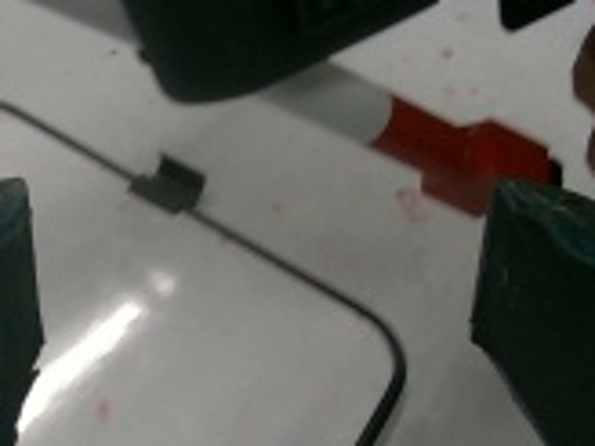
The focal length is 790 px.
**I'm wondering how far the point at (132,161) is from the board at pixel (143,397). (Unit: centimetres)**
8.9 cm.

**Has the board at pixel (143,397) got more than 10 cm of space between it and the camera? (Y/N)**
Y.

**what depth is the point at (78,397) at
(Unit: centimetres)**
17.6 cm.

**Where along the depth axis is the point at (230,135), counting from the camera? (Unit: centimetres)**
26.6 cm.

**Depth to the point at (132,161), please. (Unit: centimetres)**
24.4 cm.

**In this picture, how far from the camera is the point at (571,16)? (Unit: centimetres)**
39.6 cm.

